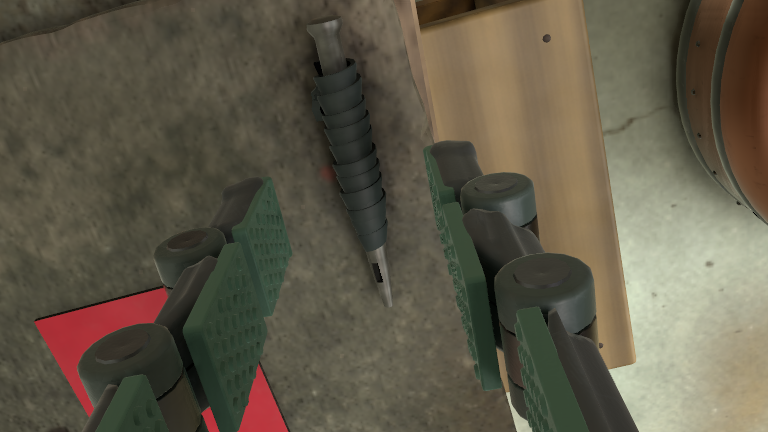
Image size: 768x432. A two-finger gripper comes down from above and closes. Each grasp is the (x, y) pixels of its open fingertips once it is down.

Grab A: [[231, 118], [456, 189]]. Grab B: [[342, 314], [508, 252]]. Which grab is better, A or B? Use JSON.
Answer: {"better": "A", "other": "off_balance"}

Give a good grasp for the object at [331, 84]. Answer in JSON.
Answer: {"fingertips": [[303, 181], [417, 157]]}

